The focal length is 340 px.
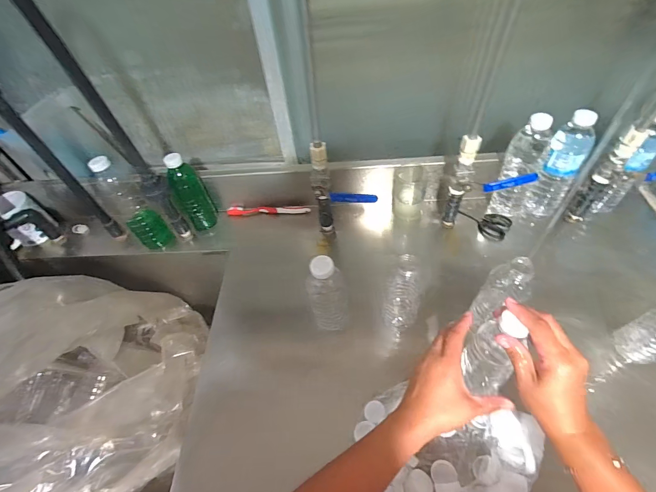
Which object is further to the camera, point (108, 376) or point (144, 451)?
point (108, 376)

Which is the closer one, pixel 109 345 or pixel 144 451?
pixel 144 451

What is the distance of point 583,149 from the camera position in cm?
58.0

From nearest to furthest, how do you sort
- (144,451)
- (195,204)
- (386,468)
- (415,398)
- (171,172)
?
(386,468), (415,398), (144,451), (171,172), (195,204)

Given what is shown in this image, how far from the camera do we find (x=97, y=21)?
0.599 meters

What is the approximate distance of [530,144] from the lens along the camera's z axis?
1.919 ft

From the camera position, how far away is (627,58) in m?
0.721

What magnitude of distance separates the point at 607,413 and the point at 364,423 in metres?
0.368

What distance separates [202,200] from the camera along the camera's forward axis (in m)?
0.718

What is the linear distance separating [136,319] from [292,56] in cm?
63.4

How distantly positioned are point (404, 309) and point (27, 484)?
0.581 metres

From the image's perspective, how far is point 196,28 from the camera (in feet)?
2.033

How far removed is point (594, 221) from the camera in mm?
688

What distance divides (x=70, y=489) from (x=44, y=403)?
37.4 centimetres

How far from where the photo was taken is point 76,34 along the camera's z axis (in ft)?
1.984

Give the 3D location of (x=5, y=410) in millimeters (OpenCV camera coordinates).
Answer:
(-561, 286, 591)

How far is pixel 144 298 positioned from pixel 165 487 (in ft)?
1.233

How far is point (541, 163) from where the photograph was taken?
1.972ft

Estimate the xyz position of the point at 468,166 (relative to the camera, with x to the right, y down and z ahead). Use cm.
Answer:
(23.8, -13.5, 57.4)

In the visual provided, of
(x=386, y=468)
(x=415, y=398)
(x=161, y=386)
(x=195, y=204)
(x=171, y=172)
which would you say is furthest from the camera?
(x=195, y=204)

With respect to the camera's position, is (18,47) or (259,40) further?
(18,47)

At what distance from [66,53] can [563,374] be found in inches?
27.57

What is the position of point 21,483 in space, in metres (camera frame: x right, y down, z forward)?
(-0.400, 0.309, 0.443)
